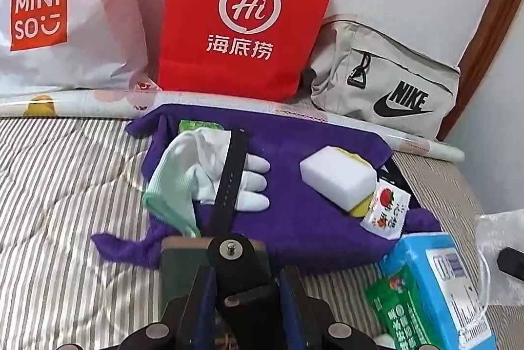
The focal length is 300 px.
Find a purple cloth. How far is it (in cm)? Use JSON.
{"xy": [304, 229], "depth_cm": 31.5}
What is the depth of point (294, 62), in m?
0.429
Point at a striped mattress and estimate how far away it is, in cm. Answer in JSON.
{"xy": [9, 280], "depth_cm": 19.8}
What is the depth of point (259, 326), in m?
0.113
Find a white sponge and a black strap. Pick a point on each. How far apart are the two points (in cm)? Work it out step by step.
White sponge: at (339, 177), depth ≈ 31.3 cm
Black strap: at (223, 214), depth ≈ 28.6 cm
Difference in the image plane ≈ 12.9 cm
Depth difference = 31.3 − 28.6 = 2.7 cm
Distance = √(difference in the image plane² + depth difference²) = √(12.9² + 2.7²) = 13.2 cm
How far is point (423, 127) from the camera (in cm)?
49.9
